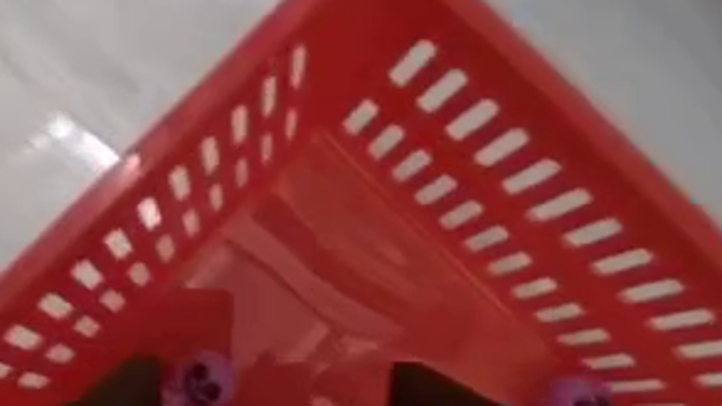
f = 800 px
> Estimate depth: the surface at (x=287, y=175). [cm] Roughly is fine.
The depth is 17 centimetres.
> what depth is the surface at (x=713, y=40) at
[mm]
I'd say 195 millimetres.
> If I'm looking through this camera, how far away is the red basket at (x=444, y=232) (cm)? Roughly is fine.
17 centimetres.
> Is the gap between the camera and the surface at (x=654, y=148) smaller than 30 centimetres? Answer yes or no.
yes
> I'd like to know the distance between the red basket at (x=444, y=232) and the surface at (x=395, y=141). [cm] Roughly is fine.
They're about 2 centimetres apart.
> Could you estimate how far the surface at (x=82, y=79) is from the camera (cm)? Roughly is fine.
The depth is 16 centimetres.
